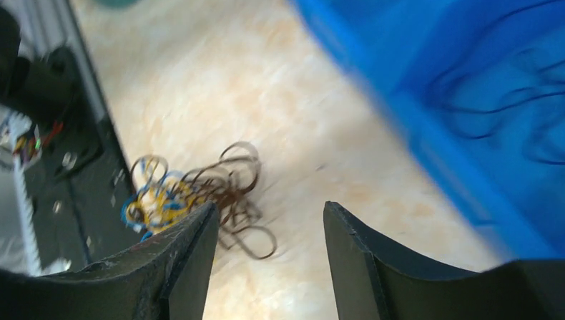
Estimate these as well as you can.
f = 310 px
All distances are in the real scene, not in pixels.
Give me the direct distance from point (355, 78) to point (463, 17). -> Best guess: 3.4in.
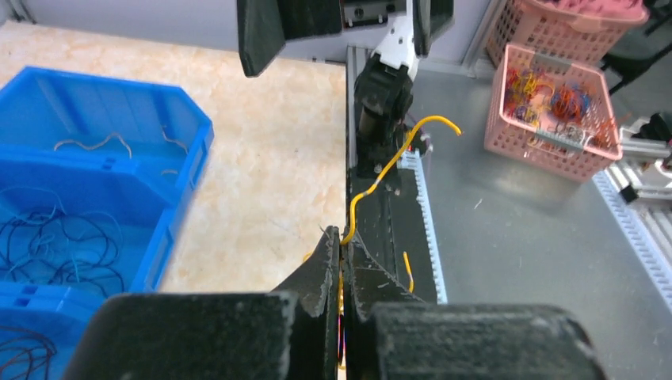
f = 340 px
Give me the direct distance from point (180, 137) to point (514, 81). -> Best guess: 25.9in.
